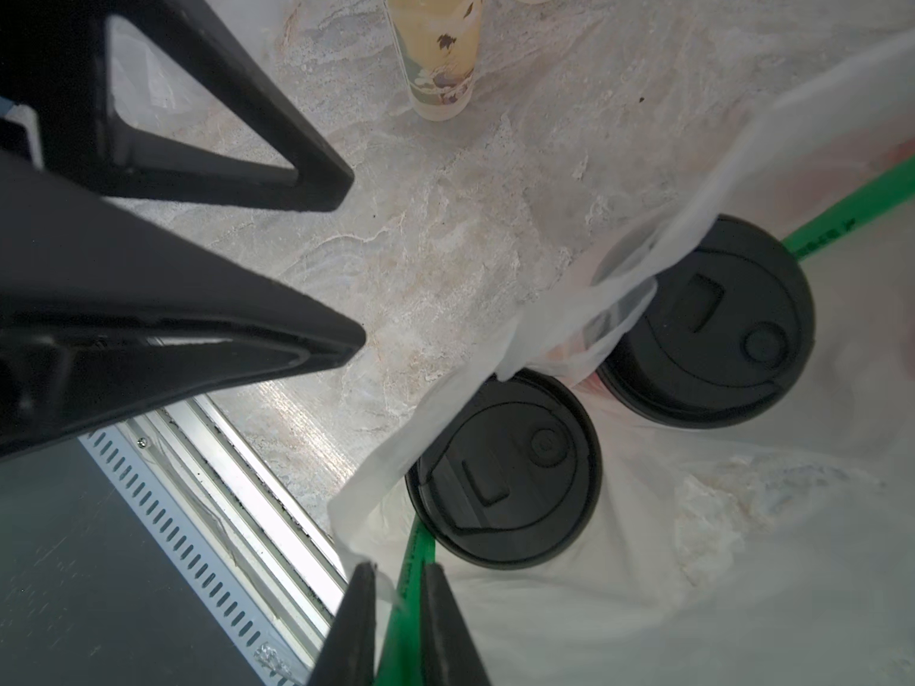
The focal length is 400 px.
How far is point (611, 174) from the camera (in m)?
0.35
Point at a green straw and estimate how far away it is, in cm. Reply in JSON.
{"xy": [401, 650], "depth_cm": 8.2}
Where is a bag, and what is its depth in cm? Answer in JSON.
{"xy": [782, 561], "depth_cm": 31.4}
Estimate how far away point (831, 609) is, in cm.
30.7
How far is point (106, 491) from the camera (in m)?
0.40
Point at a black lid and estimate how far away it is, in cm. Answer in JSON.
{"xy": [504, 484], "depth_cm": 17.6}
